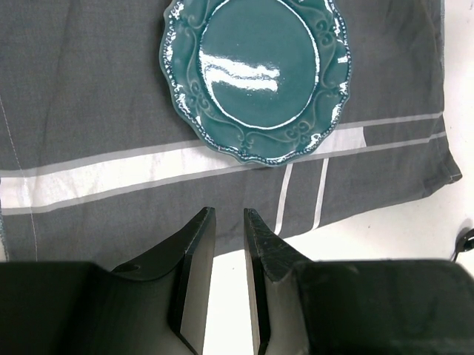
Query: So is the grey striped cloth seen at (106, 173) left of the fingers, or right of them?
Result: Left.
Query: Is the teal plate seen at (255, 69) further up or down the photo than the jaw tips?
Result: Up.
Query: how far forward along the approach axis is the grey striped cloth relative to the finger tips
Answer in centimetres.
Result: 8.2 cm.
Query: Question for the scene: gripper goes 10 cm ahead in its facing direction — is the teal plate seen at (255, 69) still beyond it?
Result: Yes.
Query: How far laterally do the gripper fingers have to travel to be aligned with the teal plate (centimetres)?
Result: 2.3 cm to the right.
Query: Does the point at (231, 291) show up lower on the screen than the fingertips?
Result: Yes.
